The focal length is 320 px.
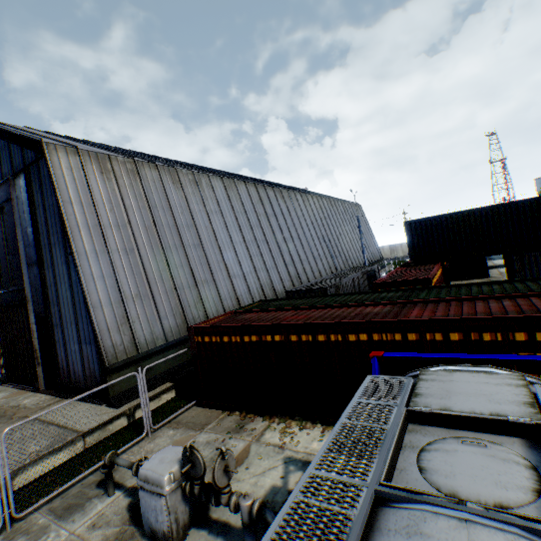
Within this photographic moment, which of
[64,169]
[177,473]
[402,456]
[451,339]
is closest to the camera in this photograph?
[402,456]

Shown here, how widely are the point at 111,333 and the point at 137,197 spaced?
704cm

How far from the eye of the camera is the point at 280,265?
25.2m

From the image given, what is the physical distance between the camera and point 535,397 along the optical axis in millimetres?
4076

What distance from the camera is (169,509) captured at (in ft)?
20.3

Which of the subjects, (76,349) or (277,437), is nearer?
(277,437)

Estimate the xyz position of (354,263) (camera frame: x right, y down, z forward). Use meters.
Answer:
(10.46, -1.06, 40.01)

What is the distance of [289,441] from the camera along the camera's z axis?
9.07 metres

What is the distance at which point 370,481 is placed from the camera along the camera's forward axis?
9.65ft

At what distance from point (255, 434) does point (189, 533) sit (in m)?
3.37

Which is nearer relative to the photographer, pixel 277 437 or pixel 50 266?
pixel 277 437

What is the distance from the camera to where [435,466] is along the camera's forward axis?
3.23 meters

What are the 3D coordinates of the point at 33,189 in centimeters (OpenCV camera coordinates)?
(-1098, -380, 1430)

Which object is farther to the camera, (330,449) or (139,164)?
(139,164)

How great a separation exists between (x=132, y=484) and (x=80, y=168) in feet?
40.8

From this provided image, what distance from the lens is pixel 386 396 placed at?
14.5 feet

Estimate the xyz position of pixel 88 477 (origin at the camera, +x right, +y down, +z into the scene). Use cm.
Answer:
(-493, 556, 887)

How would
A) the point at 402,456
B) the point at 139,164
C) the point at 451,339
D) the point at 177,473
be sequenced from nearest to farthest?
the point at 402,456
the point at 177,473
the point at 451,339
the point at 139,164

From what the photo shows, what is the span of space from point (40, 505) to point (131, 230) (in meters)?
10.4

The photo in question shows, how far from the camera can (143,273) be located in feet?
48.2

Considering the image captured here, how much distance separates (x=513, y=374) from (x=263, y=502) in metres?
4.40

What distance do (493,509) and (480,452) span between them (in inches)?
36.1

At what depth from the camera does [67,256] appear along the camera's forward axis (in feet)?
43.8
